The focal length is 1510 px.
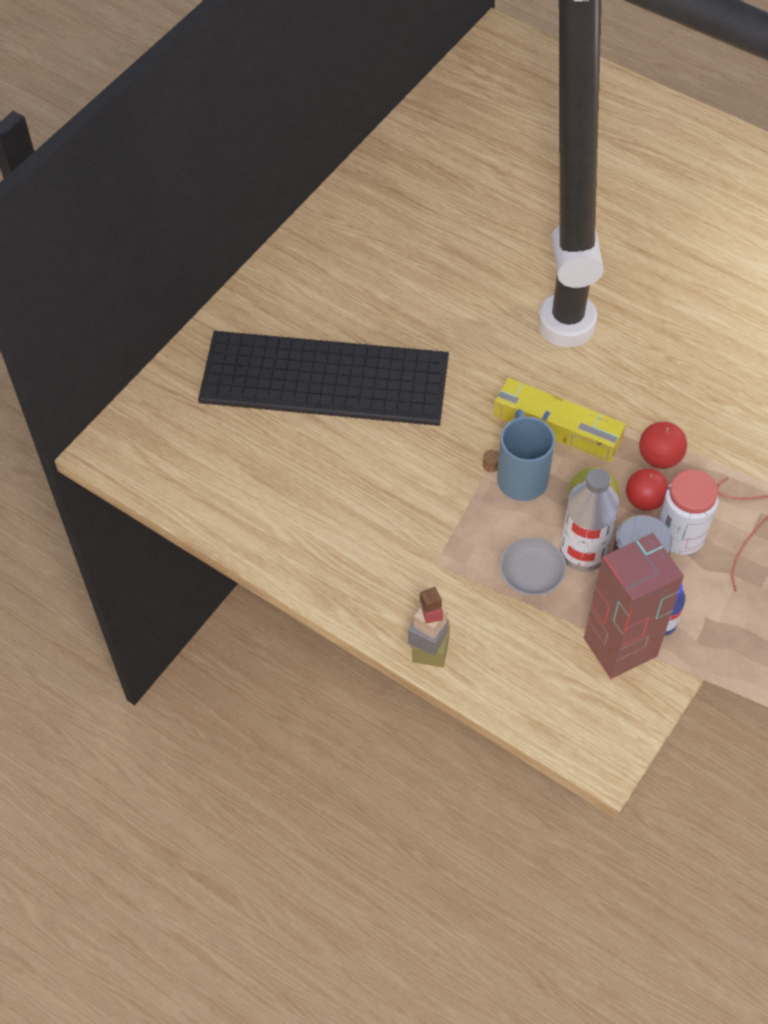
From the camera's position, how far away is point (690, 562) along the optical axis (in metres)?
2.079

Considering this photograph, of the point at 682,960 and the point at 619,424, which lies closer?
the point at 619,424

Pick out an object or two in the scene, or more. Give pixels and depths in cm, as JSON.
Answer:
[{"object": "cylinder", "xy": [490, 461], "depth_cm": 214.2}, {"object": "mug", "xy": [529, 446], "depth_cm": 214.1}]

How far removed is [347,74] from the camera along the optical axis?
2.350 meters

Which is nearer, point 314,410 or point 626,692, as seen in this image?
point 626,692

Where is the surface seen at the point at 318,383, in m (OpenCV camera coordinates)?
(-0.097, -0.190, 2.229)

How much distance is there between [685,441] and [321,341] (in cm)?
56.1

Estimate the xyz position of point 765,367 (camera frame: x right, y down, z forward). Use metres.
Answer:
(0.570, -0.216, 2.256)

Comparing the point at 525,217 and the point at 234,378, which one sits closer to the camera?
the point at 234,378

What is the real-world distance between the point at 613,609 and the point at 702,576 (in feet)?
0.820

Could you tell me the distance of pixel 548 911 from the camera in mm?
2660

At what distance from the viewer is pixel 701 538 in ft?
6.740

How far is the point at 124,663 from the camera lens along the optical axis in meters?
2.737

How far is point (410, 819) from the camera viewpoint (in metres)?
2.752

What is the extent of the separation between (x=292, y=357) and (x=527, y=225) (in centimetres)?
45.8

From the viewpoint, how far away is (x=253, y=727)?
2.850m

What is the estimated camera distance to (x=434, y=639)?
192.8 centimetres

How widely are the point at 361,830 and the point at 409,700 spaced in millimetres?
273
